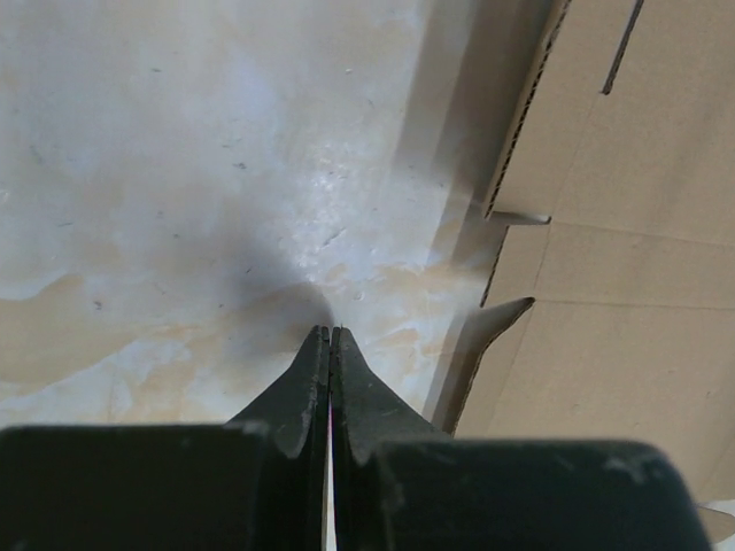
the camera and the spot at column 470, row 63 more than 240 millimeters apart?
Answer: no
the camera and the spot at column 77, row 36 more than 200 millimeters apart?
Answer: no
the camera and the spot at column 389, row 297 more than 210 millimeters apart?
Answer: no
